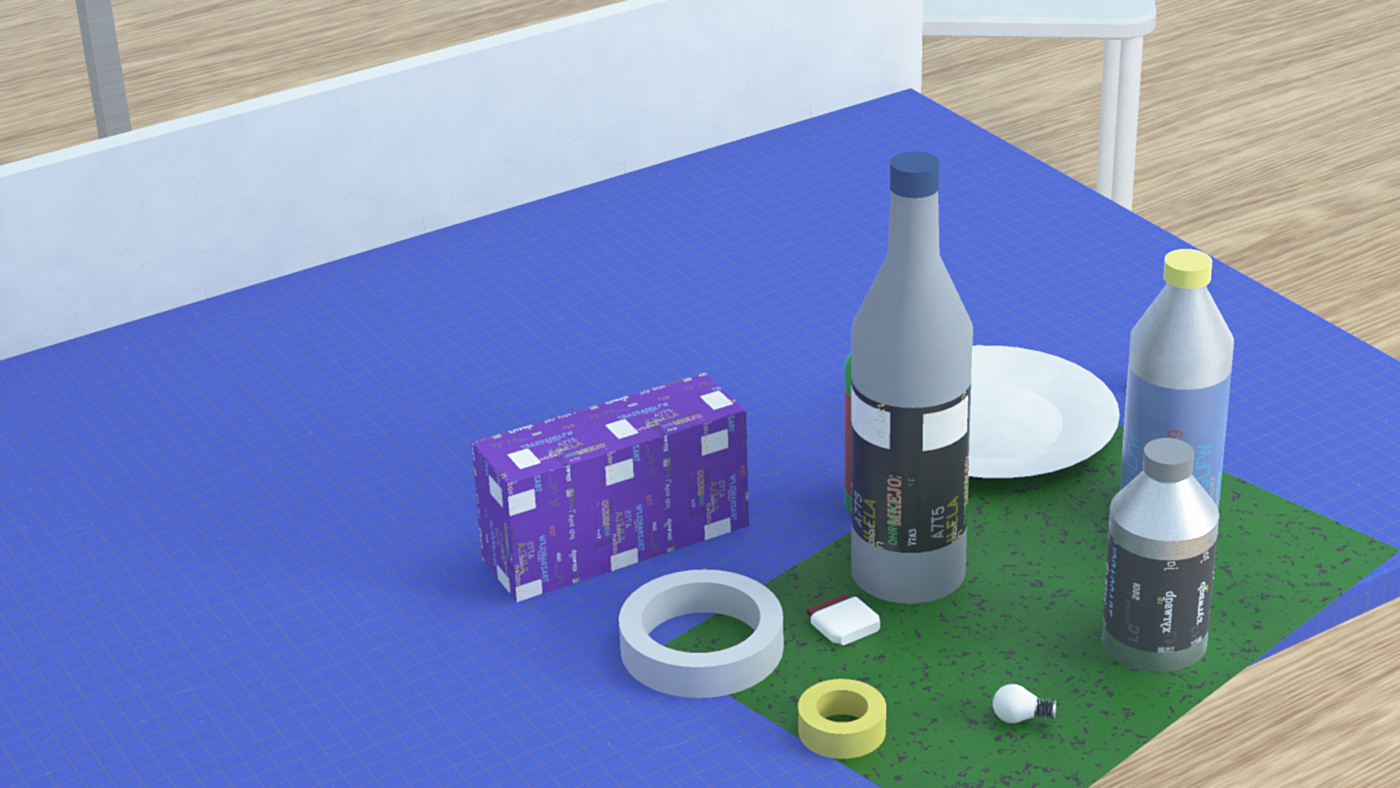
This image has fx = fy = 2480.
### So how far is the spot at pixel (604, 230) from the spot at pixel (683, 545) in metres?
distance from the spot at pixel (604, 230) to the spot at pixel (683, 545) is roughly 0.48 m

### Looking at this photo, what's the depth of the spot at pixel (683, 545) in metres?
The distance from the camera to the spot at pixel (683, 545) is 1.68 m.

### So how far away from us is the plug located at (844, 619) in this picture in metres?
Relative to the camera, the plug located at (844, 619) sits at a depth of 1.59 m.

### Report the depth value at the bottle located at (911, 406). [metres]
The distance between the camera and the bottle located at (911, 406) comes out to 1.54 m.

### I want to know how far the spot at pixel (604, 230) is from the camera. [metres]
Along the camera's viewing axis, the spot at pixel (604, 230) is 2.09 m out.

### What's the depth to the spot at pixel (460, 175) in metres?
The camera sees the spot at pixel (460, 175) at a depth of 2.09 m.

